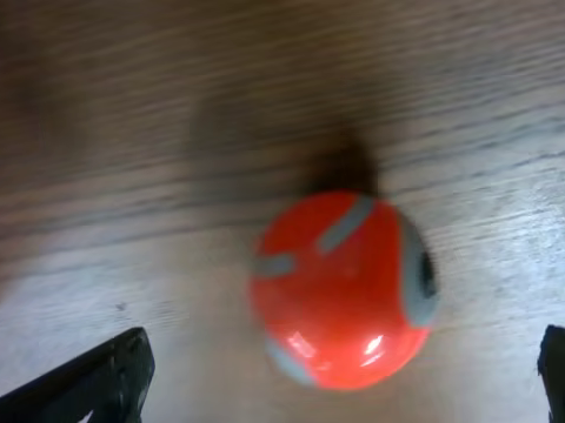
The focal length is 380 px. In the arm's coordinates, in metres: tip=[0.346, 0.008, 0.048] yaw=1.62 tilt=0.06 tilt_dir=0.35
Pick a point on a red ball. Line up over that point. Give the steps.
Red ball: pixel (344, 291)
Spot straight below the gripper: (335, 350)
Error right in the picture ≈ 0.002 m
Error up in the picture ≈ 0.015 m
Picture right, in the arm's axes = (cos(yaw), sin(yaw)) = (cos(1.62), sin(1.62)) = (-0.049, 0.999)
Picture up, in the arm's axes = (-sin(yaw), cos(yaw)) = (-0.999, -0.049)
Move = error right * picture right + error up * picture up = 0.002 * (-0.049, 0.999) + 0.015 * (-0.999, -0.049) = (-0.015, 0.001) m
Goal = tip + move = (0.346, 0.008) + (-0.015, 0.001) = (0.331, 0.009) m
Length of the move = sqrt((-0.015)^2 + 0.001^2) = 0.015 m
Lined up before moving (within 0.02 m)? 0.015 < 0.02, so yes
